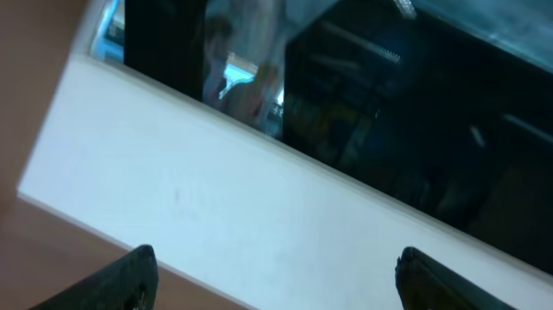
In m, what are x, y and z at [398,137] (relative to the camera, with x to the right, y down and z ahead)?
(0.293, -0.042, 0.717)

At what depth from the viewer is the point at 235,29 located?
0.682 metres

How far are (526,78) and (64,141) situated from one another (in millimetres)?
1080

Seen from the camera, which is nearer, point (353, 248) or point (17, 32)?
point (17, 32)

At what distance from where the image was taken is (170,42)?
0.677 m

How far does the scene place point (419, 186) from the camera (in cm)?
72.6

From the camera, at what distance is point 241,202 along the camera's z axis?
0.675 metres

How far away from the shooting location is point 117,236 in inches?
27.29

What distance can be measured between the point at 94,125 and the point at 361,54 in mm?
628

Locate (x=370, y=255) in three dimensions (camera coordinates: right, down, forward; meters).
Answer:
(0.214, 0.230, 0.681)

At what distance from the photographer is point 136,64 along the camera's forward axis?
0.678 metres

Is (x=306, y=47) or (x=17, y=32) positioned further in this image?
(x=306, y=47)

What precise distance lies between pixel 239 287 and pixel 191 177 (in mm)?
282

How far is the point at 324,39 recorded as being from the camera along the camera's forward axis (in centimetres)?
69.1

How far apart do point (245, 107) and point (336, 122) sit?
8.61 inches

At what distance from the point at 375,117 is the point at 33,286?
74.1 centimetres

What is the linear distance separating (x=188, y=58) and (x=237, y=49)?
0.372 feet

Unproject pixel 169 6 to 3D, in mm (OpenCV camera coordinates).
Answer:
(-240, -332, 667)

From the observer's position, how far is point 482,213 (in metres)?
0.728

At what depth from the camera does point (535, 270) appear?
68.9 cm

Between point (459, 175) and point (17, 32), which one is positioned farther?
point (459, 175)
